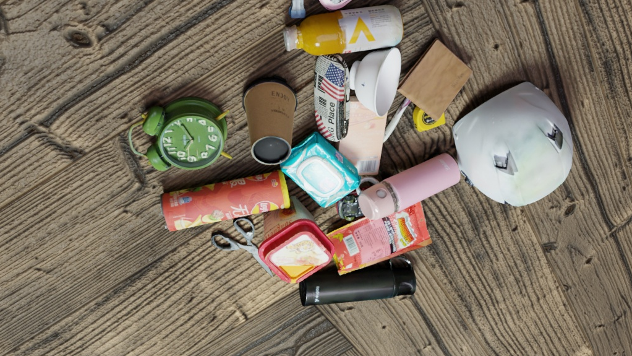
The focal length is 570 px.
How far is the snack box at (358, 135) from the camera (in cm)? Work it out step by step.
Edge pixels: (351, 96), (375, 175)
Actual span parallel to the image plane ~ 15.0 cm
Apparent span = sqrt((375 - 351)**2 + (175 - 96)**2) = 83 px
Depth = focal length * actual span / apparent span = 570 * 15.0 / 83 = 103.0 cm
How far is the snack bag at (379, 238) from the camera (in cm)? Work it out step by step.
Edge pixels: (333, 257), (426, 225)
Actual span parallel to the image plane ~ 20.1 cm
Apparent span = sqrt((426 - 333)**2 + (257 - 225)**2) = 98 px
Depth = focal length * actual span / apparent span = 570 * 20.1 / 98 = 116.9 cm
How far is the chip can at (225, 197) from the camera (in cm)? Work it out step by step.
Edge pixels: (162, 213), (287, 188)
Actual span parallel to the image plane ~ 22.5 cm
Apparent span = sqrt((287 - 162)**2 + (213 - 188)**2) = 127 px
Depth = focal length * actual span / apparent span = 570 * 22.5 / 127 = 101.0 cm
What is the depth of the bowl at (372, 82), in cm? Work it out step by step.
Edge pixels: (378, 50), (378, 116)
Actual span parallel to the image plane ~ 11.2 cm
Apparent span = 116 - 50 = 66 px
Depth = focal length * actual span / apparent span = 570 * 11.2 / 66 = 96.7 cm
